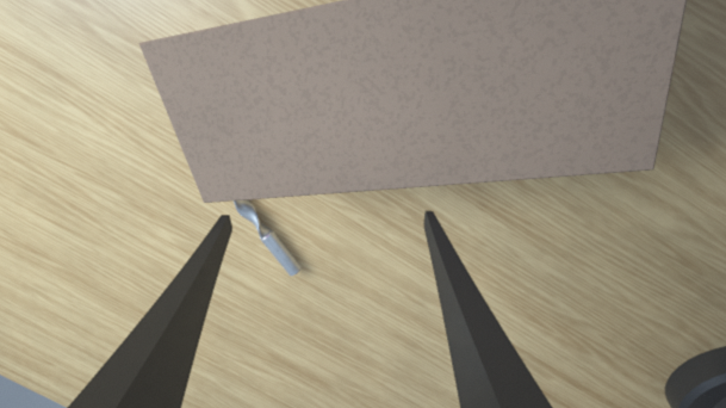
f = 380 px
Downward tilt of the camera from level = 58 deg
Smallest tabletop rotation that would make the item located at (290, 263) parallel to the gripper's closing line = 58 deg
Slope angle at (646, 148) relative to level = 0 deg
